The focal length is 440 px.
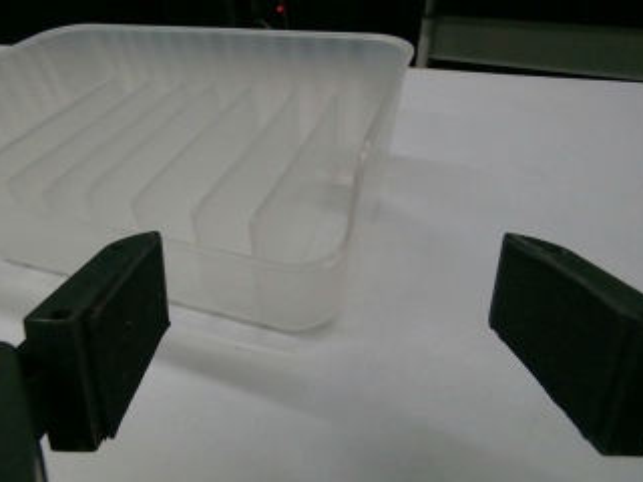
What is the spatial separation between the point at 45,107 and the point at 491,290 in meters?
0.289

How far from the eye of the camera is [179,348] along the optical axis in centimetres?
19.7

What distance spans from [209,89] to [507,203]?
195mm

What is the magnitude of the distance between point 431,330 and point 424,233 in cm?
6.7

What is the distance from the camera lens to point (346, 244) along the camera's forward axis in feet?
0.545

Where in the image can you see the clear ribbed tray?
(169, 151)

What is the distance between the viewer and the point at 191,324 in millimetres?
207

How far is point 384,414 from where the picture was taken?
0.174 m

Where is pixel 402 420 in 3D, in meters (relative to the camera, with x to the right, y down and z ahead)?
(0.031, 0.070, 0.172)

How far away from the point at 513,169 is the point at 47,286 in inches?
11.61

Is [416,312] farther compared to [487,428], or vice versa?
[416,312]

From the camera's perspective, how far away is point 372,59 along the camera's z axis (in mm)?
237

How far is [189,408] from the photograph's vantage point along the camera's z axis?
6.92 inches

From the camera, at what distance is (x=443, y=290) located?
0.222 metres

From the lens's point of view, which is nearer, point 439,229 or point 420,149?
point 439,229

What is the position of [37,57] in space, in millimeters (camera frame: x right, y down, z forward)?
(-180, -117, 262)

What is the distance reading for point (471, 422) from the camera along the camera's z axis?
0.172m

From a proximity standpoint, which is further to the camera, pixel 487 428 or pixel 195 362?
pixel 195 362
